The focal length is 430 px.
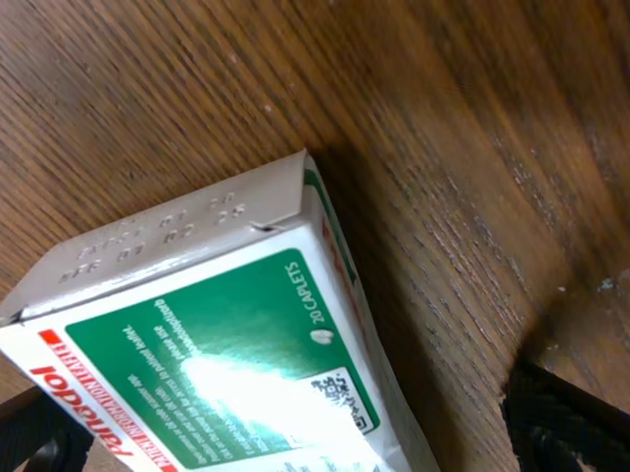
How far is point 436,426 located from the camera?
10.8cm

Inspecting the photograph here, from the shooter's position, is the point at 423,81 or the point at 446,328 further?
the point at 446,328

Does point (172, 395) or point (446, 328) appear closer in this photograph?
point (172, 395)

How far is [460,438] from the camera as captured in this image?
11.1 cm

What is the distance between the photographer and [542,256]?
83mm

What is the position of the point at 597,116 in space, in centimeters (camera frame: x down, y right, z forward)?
(-1.9, 4.5, 6.8)

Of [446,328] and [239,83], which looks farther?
[446,328]

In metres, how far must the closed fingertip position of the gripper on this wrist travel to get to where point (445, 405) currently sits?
0.037

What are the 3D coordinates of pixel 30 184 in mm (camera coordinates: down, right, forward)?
(-10, -53, 77)

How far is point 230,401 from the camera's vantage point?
63 millimetres

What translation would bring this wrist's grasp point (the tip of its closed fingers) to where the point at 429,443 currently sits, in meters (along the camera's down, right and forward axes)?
(0.021, 0.034, 0.017)

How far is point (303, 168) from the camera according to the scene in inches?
2.47

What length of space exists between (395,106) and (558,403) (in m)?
0.061

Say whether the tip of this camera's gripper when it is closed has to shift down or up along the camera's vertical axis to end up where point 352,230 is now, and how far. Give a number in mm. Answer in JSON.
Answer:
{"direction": "up", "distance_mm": 35}

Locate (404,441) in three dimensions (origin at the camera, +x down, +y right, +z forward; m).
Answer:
(0.036, 0.016, 0.075)

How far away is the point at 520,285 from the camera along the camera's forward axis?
0.086m

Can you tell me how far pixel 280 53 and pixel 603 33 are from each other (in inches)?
1.85

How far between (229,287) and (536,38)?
0.185ft

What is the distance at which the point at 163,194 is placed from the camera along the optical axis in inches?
3.04

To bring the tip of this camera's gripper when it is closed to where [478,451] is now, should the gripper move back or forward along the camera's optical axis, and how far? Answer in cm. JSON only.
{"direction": "forward", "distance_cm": 1.8}

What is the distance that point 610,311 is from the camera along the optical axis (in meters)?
0.088

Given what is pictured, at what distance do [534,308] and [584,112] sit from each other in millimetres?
41

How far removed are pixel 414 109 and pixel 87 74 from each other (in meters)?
0.053

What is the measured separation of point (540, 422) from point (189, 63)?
9.2 centimetres

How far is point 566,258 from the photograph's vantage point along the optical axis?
82mm
